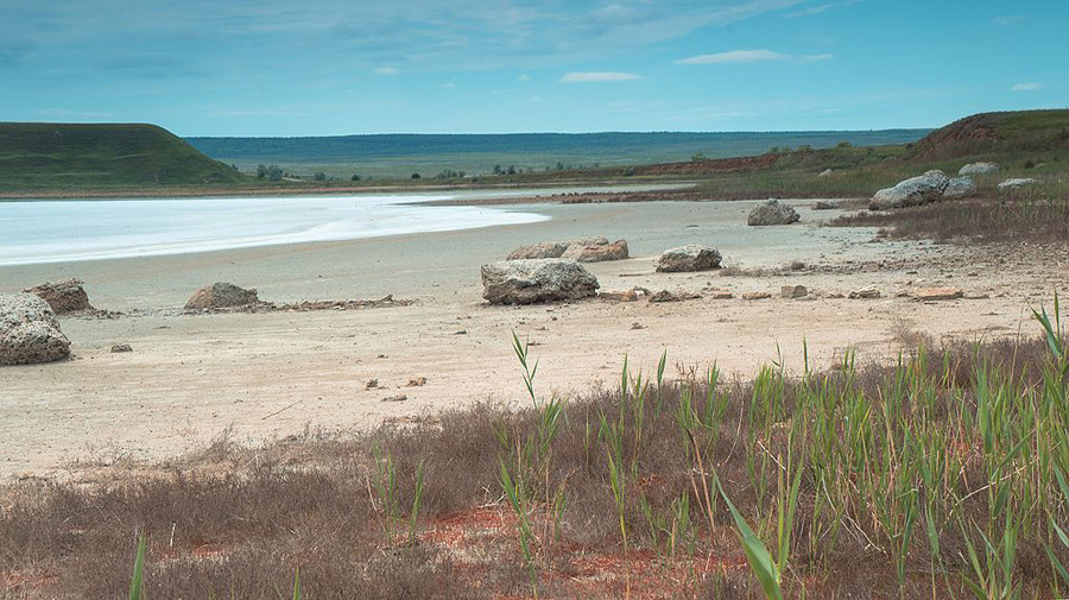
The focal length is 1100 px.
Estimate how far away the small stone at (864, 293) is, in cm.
1174.2
